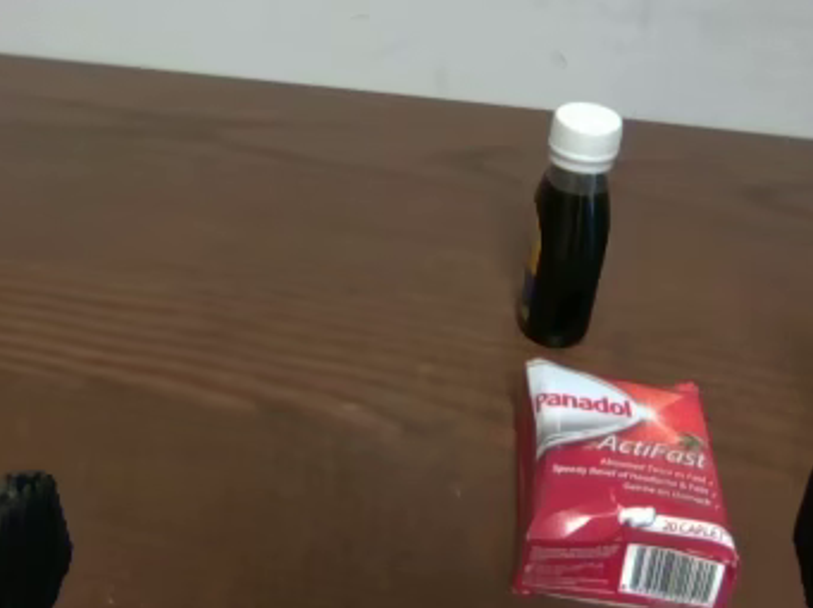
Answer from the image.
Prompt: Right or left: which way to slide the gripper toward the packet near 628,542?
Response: The packet near 628,542? right.

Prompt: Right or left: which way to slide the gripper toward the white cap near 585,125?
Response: The white cap near 585,125? right.

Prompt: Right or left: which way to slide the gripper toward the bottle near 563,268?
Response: The bottle near 563,268? right.

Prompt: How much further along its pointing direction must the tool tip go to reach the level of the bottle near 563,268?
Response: The bottle near 563,268: 23.3 cm.

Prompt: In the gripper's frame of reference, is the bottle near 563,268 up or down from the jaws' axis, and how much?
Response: In the tool frame, the vertical correction needed to align with the bottle near 563,268 is 9.4 cm down.

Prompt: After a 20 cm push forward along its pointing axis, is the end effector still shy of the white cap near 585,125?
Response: yes

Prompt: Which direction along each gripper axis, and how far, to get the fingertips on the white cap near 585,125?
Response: It's 7.1 cm right, 2.8 cm down and 23.6 cm forward in the gripper's frame.

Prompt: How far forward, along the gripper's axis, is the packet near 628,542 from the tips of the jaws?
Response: 10.9 cm ahead.

